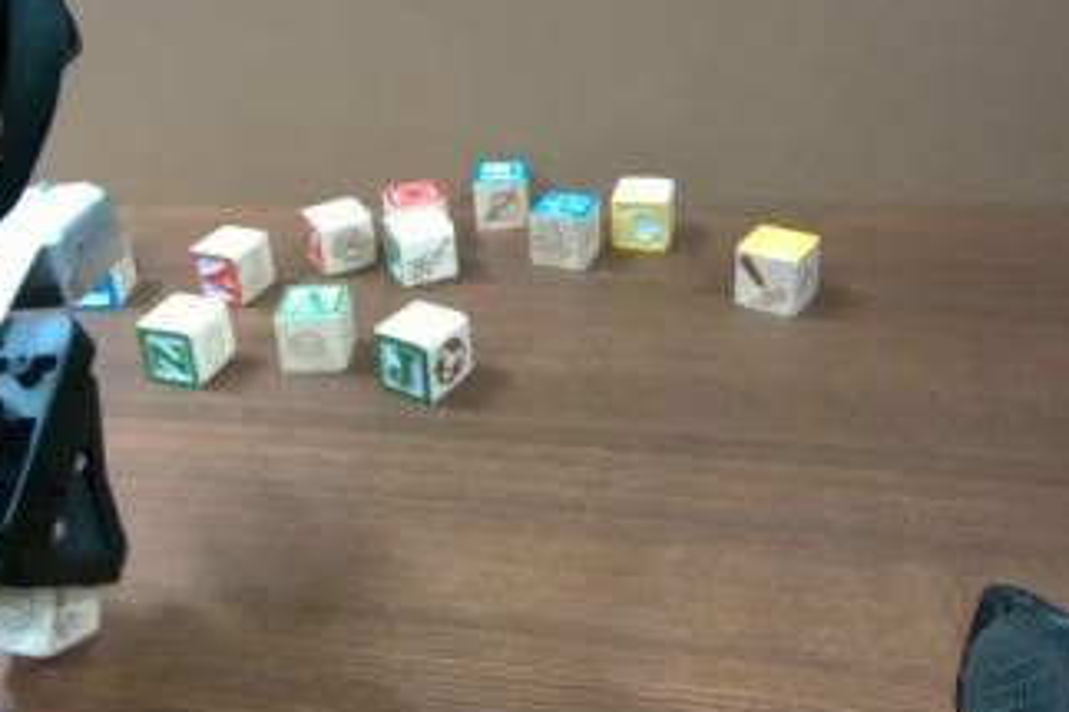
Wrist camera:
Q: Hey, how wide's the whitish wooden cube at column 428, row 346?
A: approximately 4.0 centimetres
